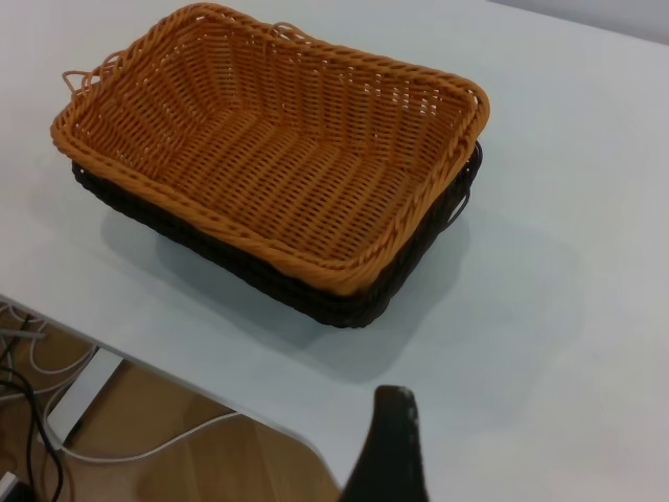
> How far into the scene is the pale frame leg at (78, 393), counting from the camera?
approximately 1.356 metres
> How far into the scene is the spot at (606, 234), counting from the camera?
approximately 0.572 metres
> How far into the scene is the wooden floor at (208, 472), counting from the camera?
approximately 1.262 metres
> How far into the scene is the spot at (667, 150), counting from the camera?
approximately 0.624 metres
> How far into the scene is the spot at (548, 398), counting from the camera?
approximately 0.492 metres
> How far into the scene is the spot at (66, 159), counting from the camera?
approximately 0.656 metres
